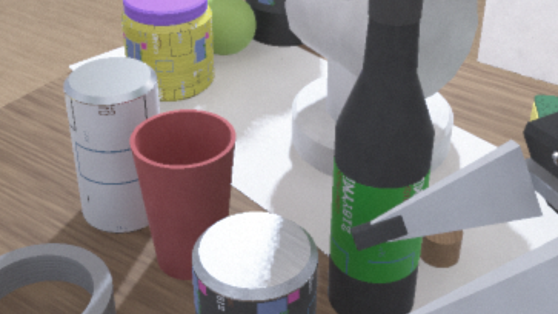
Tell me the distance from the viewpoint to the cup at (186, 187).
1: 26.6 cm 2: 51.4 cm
2: 51.4 cm
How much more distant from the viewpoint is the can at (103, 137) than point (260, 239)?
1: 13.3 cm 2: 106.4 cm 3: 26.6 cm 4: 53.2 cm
1: 13.3 cm
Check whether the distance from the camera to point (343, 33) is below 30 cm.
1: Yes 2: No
2: No
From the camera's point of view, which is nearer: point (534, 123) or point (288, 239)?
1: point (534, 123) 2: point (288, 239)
1: point (534, 123)
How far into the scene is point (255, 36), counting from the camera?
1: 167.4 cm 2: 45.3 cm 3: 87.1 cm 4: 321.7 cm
3: 87.1 cm
